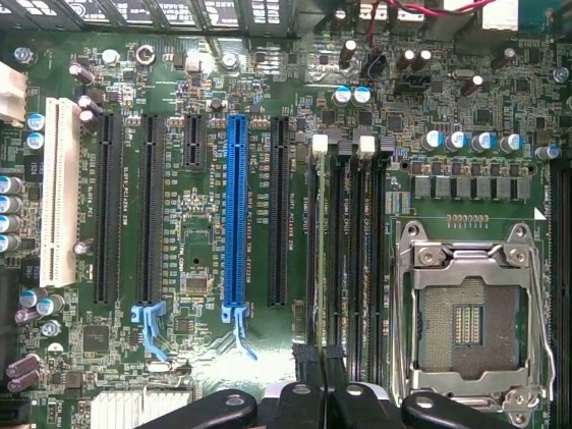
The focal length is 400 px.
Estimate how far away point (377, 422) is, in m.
0.08
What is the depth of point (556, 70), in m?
0.21
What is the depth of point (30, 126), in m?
0.19
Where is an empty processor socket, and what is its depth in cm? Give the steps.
Pixel: (473, 315)
Opposite edges: (391, 315), (535, 315)
Apparent size = 535 − 391 = 144 px
Physical size ≈ 7.4 cm
Depth = focal length × physical size / apparent size = 400 × 7.4 / 144 = 20.6 cm
